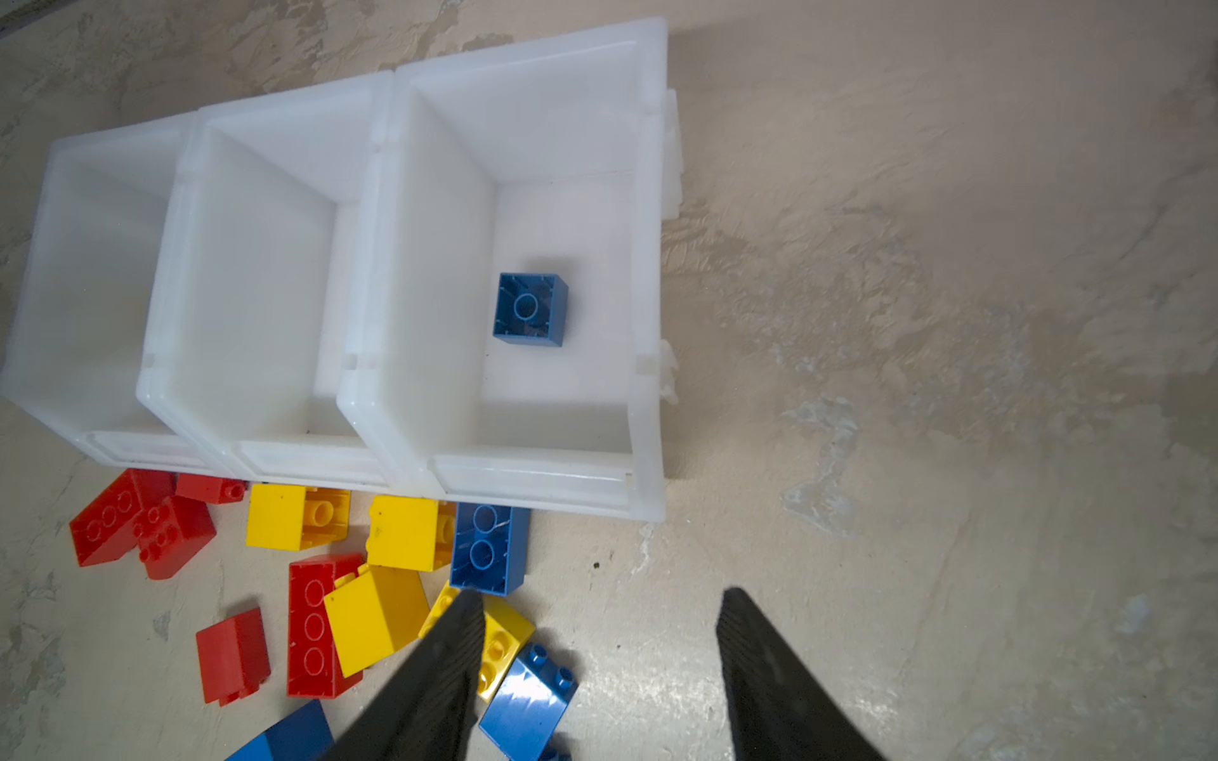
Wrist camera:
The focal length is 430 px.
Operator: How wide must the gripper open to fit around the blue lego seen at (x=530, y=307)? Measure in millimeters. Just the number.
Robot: 36
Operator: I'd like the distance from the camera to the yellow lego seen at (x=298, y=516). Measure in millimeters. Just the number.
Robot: 234
